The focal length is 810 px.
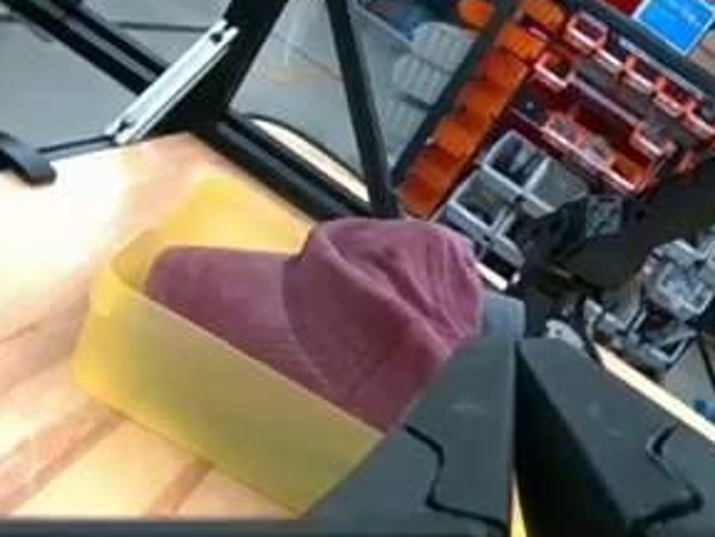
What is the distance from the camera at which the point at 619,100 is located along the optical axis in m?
2.030

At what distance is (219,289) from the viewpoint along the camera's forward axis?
397mm

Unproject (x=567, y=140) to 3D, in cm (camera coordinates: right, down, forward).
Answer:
(55.7, -33.9, 208.1)

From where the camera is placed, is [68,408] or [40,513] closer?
[40,513]

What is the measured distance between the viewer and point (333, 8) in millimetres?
677

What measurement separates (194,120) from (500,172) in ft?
4.924

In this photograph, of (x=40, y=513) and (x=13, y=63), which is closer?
(x=40, y=513)

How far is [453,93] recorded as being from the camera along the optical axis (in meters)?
2.266

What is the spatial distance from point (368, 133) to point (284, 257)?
0.316 m

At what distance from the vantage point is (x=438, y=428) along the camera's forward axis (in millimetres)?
73

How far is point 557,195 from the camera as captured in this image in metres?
2.106

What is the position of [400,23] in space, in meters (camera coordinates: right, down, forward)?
(0.246, -1.365, 4.419)

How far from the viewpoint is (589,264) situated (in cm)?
70.1

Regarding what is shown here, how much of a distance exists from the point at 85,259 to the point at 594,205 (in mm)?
430

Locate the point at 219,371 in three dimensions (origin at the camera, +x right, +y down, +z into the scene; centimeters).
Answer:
(-6.1, 4.6, 37.8)

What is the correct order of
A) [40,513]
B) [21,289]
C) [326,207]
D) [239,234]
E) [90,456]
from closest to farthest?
1. [40,513]
2. [90,456]
3. [21,289]
4. [239,234]
5. [326,207]

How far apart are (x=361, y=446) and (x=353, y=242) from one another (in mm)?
92

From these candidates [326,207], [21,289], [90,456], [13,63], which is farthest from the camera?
[13,63]

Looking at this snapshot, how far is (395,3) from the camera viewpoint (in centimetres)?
440.7

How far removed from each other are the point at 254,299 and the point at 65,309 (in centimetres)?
11.9

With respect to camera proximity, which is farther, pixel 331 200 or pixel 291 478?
pixel 331 200

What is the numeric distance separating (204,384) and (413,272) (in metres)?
0.110

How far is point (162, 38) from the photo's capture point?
10.324ft
